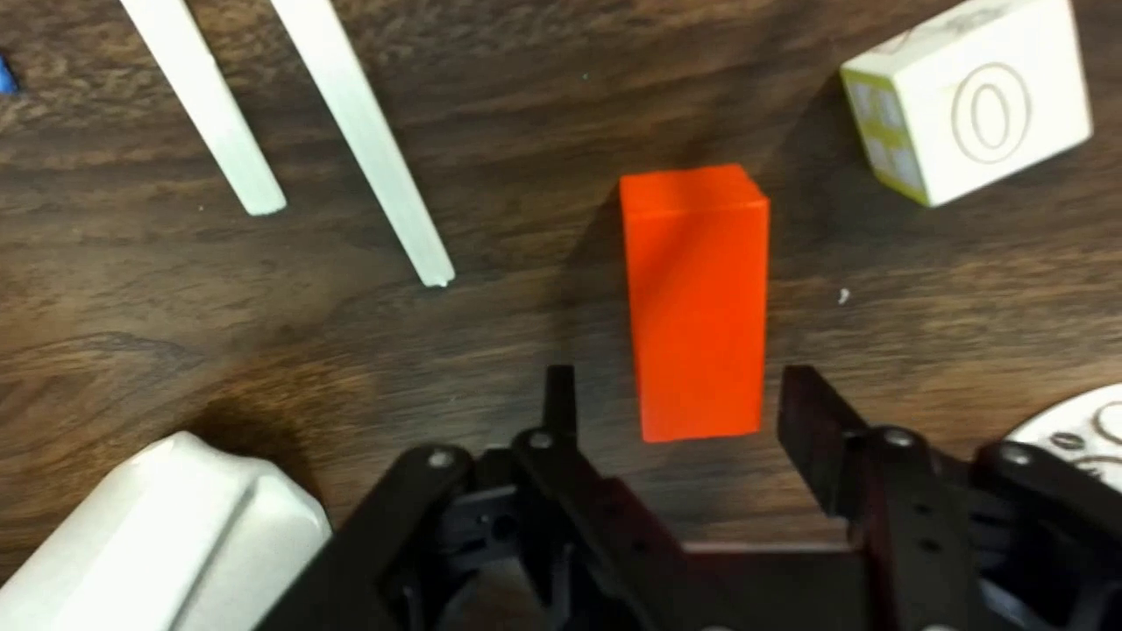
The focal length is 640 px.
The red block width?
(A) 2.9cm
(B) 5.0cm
(A) 2.9cm
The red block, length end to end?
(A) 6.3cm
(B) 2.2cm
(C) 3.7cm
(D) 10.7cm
(A) 6.3cm
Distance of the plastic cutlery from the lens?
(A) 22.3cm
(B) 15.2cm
(B) 15.2cm
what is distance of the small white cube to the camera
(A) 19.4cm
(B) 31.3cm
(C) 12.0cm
(C) 12.0cm
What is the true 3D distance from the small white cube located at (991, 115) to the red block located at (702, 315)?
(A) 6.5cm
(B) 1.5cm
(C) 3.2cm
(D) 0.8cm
(A) 6.5cm
